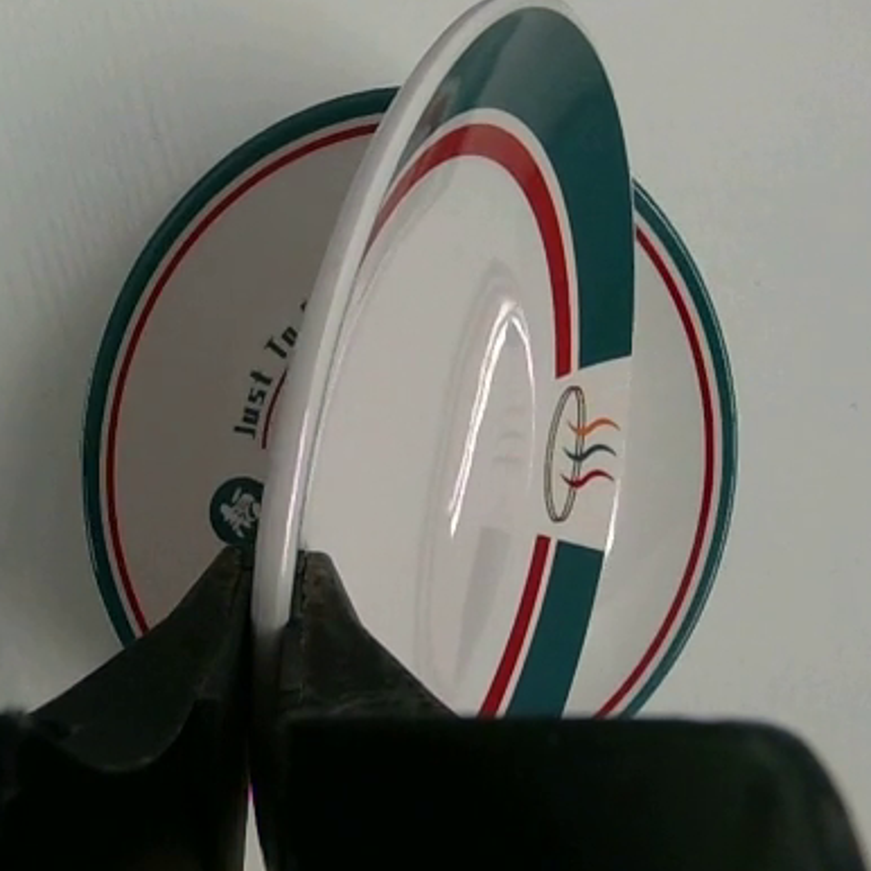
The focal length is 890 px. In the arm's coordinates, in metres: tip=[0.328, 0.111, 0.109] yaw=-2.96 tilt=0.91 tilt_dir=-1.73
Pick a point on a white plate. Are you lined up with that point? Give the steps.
White plate: pixel (192, 366)
Going straight down, the gripper lands at: (156, 518)
Offset right in the image: about 0.010 m
Offset up in the image: about 0.040 m
Image right, in the arm's axes = (cos(yaw), sin(yaw)) = (cos(-2.96), sin(-2.96)) = (-0.984, -0.181)
Image up, in the arm's axes = (-sin(yaw), cos(yaw)) = (0.181, -0.984)
Move = offset right * image right + offset up * image up = 0.010 * (-0.984, -0.181) + 0.040 * (0.181, -0.984) = (-0.003, -0.041) m
New position = tip + move = (0.328, 0.111) + (-0.003, -0.041) = (0.325, 0.070) m
Length of the move = sqrt((-0.003)^2 + (-0.041)^2) = 0.041 m
Lined up (within 0.02 m)? 0.041 >= 0.02, so no
